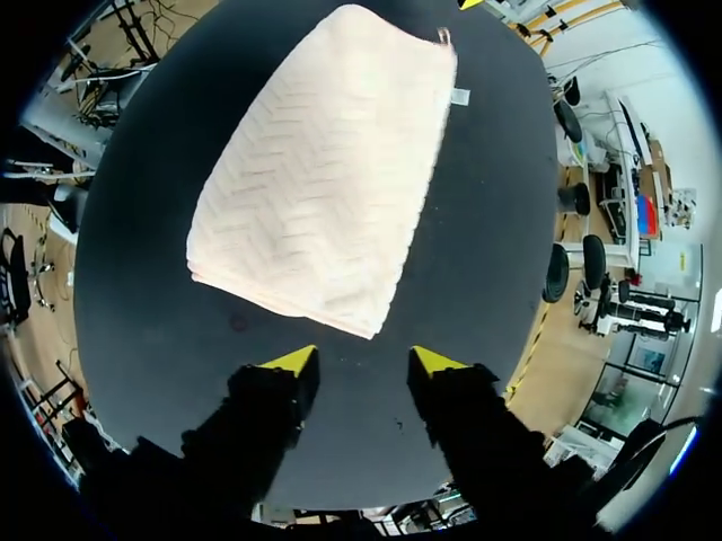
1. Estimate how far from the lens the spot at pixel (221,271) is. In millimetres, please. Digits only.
154
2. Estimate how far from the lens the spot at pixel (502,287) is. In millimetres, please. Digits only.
286
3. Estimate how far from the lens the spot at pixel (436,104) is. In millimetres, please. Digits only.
205
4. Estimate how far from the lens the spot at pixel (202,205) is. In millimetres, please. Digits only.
153
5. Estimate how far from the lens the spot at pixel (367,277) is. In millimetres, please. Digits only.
190
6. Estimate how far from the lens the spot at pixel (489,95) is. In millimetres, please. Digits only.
263
